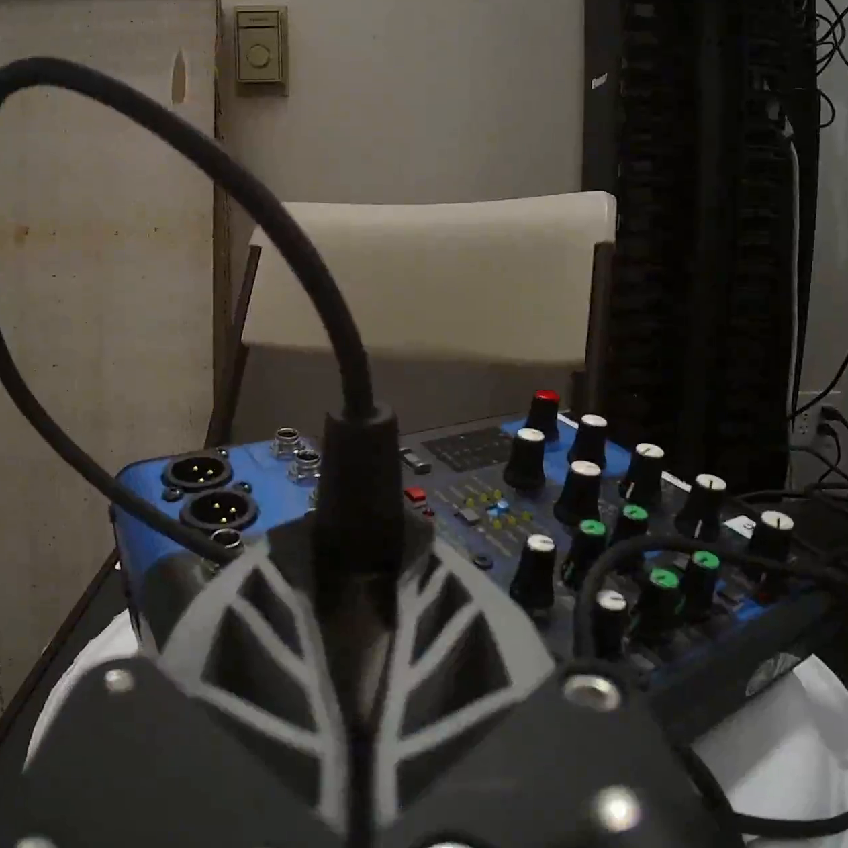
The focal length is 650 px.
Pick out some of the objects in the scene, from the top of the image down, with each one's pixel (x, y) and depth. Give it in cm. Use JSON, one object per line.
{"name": "beige wall switch", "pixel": [260, 33], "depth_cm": 99.7}
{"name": "beige folding chair", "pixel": [526, 281], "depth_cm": 75.4}
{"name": "blue audio mixer", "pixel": [531, 500], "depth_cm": 22.2}

